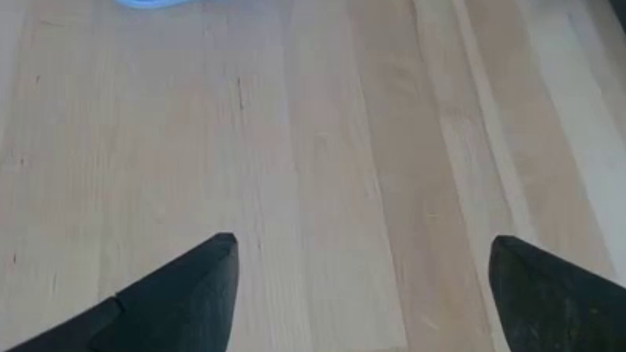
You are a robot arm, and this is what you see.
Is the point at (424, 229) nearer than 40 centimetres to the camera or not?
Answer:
yes
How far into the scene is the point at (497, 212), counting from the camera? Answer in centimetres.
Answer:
29.2 centimetres
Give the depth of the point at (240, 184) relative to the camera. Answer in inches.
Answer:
10.1 inches
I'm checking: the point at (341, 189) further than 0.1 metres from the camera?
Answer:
yes
